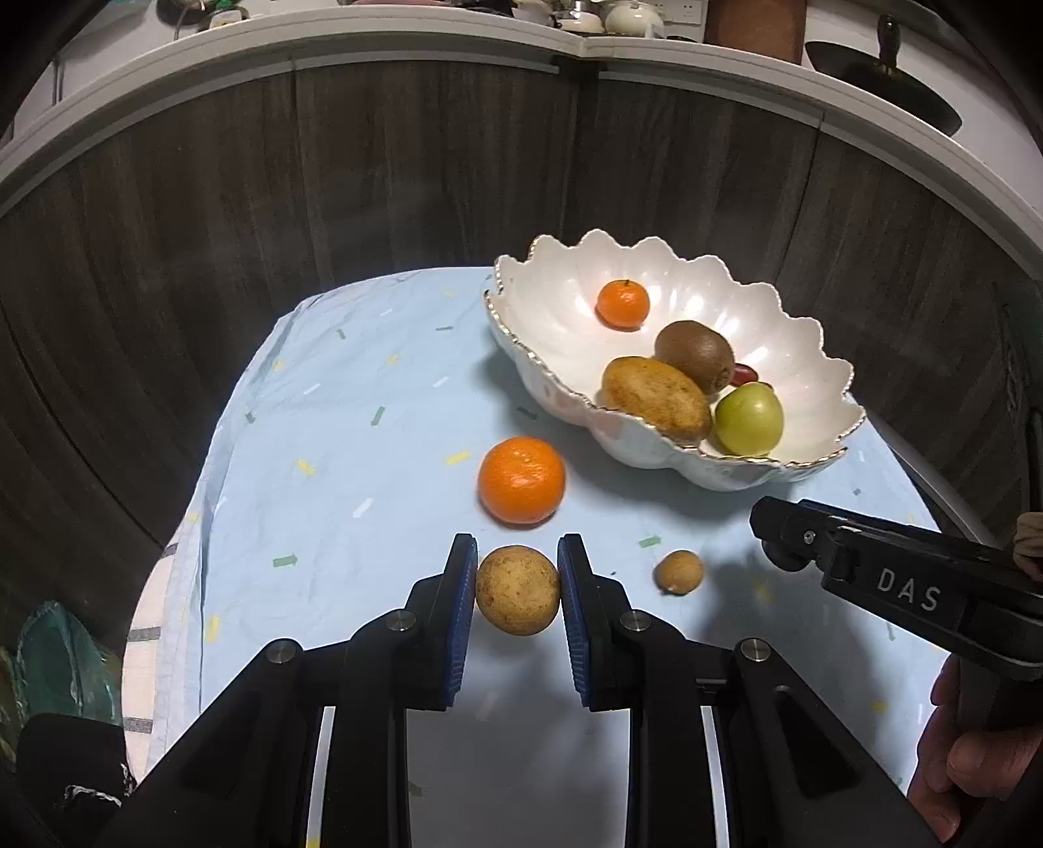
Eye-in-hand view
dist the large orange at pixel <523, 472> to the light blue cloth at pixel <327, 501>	4.3 inches.
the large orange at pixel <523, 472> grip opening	1.6 inches.
